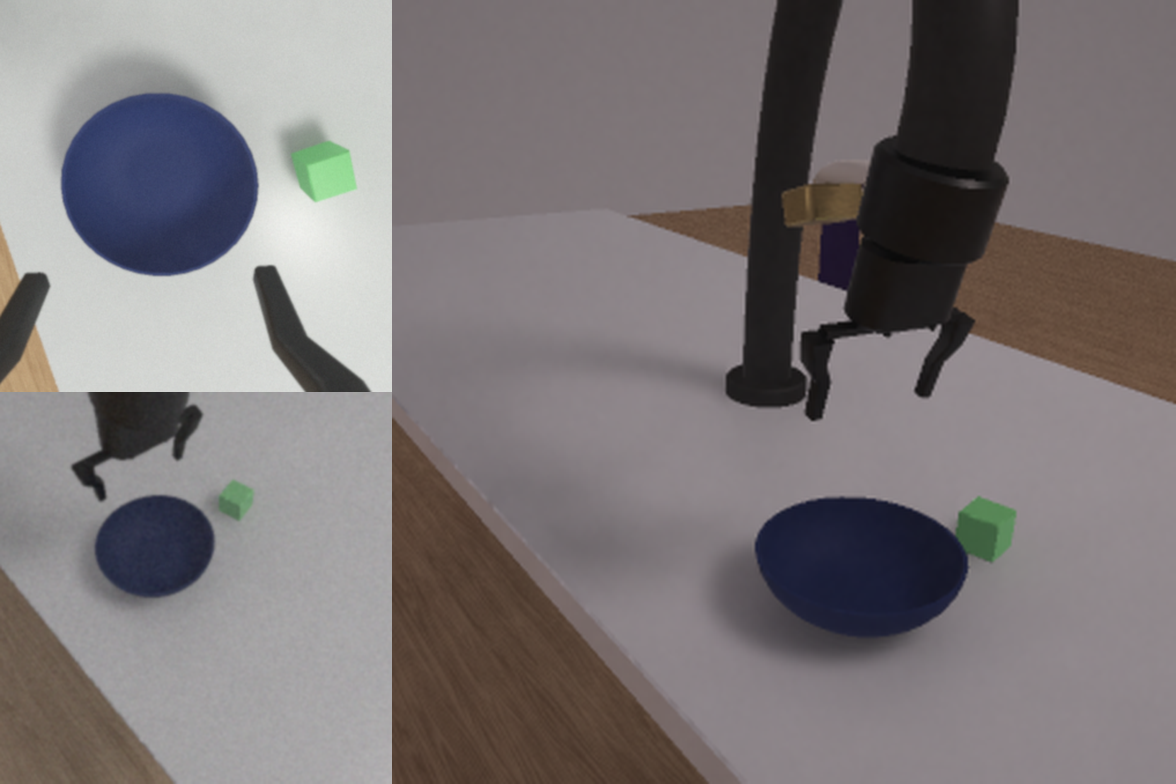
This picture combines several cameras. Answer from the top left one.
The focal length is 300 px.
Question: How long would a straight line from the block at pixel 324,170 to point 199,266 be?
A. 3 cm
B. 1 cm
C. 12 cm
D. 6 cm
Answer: C. 12 cm

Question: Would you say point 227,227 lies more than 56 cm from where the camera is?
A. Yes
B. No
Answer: B. No

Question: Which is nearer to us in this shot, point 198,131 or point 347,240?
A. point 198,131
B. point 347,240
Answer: A. point 198,131

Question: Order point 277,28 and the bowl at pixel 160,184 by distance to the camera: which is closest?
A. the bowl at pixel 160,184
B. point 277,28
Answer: B. point 277,28

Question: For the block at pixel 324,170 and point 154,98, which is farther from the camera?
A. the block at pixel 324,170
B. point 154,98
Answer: A. the block at pixel 324,170

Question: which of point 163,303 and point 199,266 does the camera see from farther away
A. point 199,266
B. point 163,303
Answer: B. point 163,303

